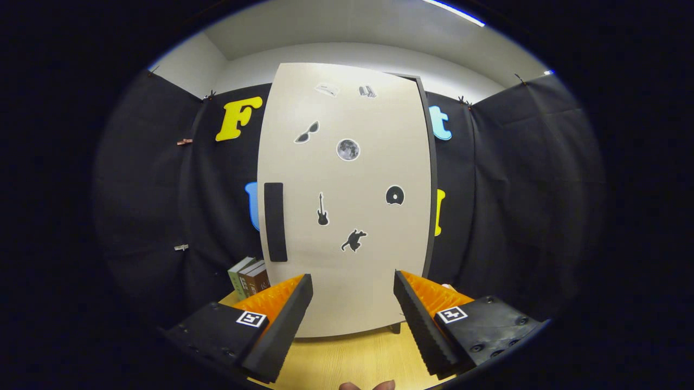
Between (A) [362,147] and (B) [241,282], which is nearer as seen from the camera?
(A) [362,147]

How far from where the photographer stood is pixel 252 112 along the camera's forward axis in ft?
2.569

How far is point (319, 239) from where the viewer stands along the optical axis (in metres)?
0.306

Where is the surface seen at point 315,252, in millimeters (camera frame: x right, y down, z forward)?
(-64, 105, 305)

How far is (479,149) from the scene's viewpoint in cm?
92.7

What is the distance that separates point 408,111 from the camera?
34.5 cm

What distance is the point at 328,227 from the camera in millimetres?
311

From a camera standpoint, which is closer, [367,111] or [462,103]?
[367,111]

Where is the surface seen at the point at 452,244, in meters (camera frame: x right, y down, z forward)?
(0.679, 0.322, 1.018)

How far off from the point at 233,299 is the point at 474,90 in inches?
92.18

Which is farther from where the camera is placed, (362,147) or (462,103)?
(462,103)

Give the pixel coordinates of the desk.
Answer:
[347,359]

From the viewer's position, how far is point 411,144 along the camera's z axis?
35.0cm

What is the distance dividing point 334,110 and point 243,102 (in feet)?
3.048

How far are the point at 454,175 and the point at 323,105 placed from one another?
96.8 centimetres

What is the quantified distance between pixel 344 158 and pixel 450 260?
3.764ft

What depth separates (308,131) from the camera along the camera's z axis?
0.937 ft

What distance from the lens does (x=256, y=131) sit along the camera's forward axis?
31.35 inches
